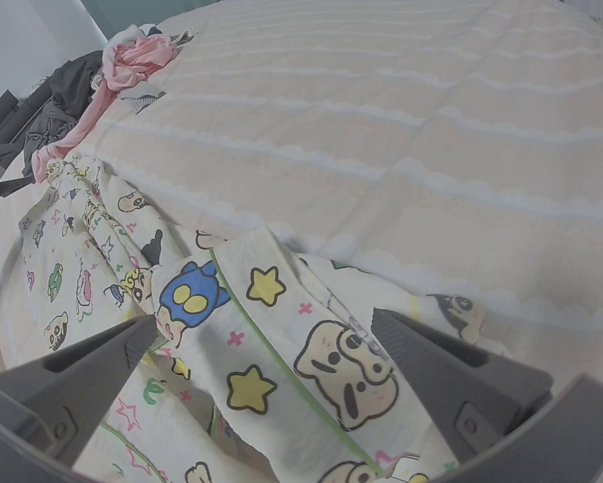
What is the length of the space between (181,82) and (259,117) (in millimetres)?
249

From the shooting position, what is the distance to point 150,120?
28.4 cm

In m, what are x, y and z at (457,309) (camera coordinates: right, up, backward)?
(0.081, -0.037, -0.111)

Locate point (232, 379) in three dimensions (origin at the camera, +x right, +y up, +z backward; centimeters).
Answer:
(-3.1, -6.9, -10.4)

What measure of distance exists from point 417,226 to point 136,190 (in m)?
0.267

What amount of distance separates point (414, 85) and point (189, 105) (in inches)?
12.09

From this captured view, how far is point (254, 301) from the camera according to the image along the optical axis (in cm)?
12.4

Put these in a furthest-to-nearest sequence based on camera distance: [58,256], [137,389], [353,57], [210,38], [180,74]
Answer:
[210,38] → [180,74] → [353,57] → [58,256] → [137,389]

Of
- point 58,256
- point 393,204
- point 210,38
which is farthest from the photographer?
point 210,38

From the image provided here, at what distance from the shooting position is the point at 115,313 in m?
0.151

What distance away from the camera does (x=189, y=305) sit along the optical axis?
123 millimetres

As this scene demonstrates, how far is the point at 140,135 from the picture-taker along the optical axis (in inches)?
10.64

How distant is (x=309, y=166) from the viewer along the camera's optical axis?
193 mm

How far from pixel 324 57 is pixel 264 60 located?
0.340 ft

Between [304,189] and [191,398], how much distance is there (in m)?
0.176

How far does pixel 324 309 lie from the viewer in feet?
0.407

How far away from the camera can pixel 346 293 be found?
0.132 metres

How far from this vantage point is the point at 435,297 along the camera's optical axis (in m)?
0.115

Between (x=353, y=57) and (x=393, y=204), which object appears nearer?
(x=393, y=204)

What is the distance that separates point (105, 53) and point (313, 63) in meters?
0.594

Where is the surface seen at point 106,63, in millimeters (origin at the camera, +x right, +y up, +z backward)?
(-450, 410, -313)

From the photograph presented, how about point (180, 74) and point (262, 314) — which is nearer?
point (262, 314)
